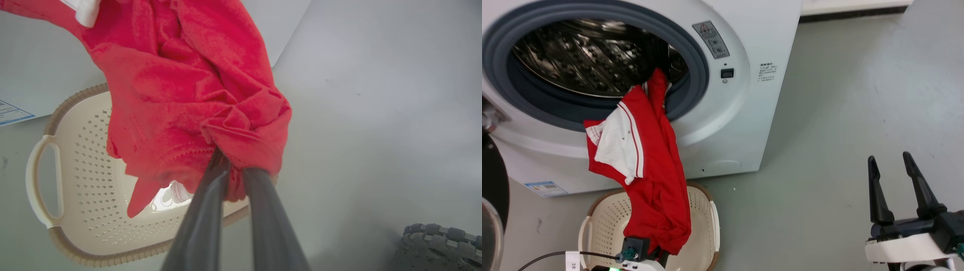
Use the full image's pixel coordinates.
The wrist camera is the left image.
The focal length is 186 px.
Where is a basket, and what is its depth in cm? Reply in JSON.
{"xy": [91, 150], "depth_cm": 27.8}
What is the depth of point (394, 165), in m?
0.470
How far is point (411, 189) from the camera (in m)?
0.455
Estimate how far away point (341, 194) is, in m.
0.429
